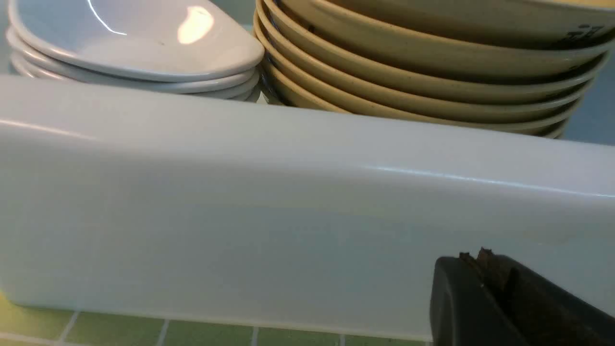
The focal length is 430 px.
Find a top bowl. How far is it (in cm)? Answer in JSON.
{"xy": [430, 54], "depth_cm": 20.5}
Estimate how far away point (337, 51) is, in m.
0.218
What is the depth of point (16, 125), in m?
0.128
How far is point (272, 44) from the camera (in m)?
0.251
